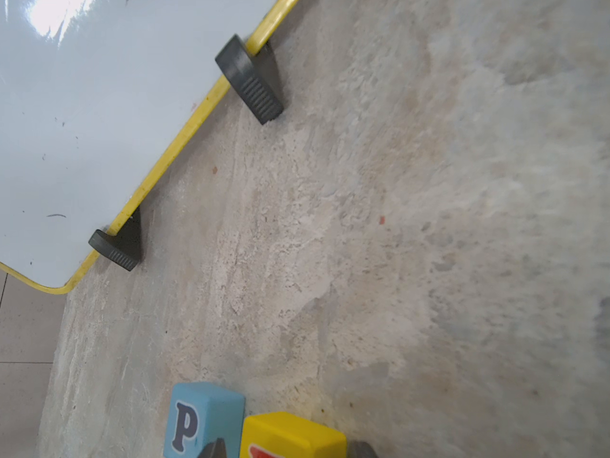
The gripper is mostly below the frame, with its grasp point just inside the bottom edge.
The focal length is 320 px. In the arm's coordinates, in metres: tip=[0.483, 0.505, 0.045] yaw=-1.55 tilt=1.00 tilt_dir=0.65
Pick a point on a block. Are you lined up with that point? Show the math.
Block: at (292, 452)
Where the gripper would land if lowered vertically: (287, 456)
Offset right in the picture ≈ 0.006 m
Offset up in the picture ≈ 0.003 m
Picture right, in the arm's axes = (cos(yaw), sin(yaw)) = (cos(-1.55), sin(-1.55)) = (0.021, -1.000)
Picture up, in the arm's axes = (-sin(yaw), cos(yaw)) = (1.000, 0.021)
Move = offset right × picture right + offset up × picture up = 0.006 × (0.021, -1.000) + 0.003 × (1.000, 0.021) = (0.003, -0.006) m
Goal = tip + move = (0.483, 0.505) + (0.003, -0.006) = (0.486, 0.499) m
Distance to move = √(0.003² + (-0.006)²) = 0.007 m
Lined up (within 0.02 m)? 0.007 < 0.02, so yes
